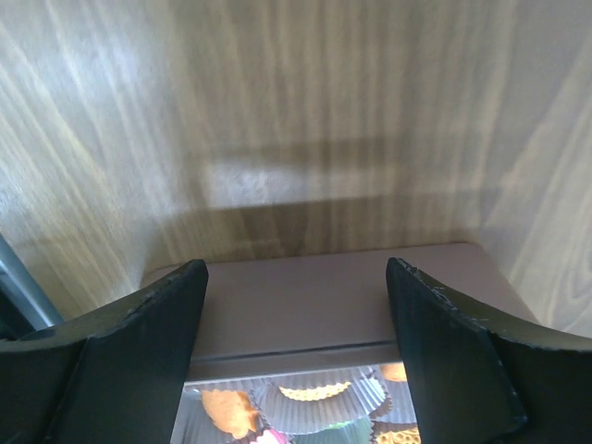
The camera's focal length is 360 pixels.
How far from the camera would you say pixel (290, 67) is, in m?
=> 0.124 m
How far from the camera would you say pixel (375, 87) is, in m?
=> 0.131 m
How far from the camera would you say pixel (433, 333) is, in m?
=> 0.096 m
How far from the camera would you say pixel (417, 339) is, in m?
=> 0.109 m
How far from the camera would you say pixel (381, 228) is, in m?
=> 0.170 m
How far from the camera would you say pixel (102, 318) is, in m?
=> 0.086 m
distance from pixel (102, 318) to pixel (433, 333), in m?
=> 0.084 m
Give the 3D distance separating pixel (375, 87) and pixel (417, 339). Report lengths in m.
=> 0.087 m
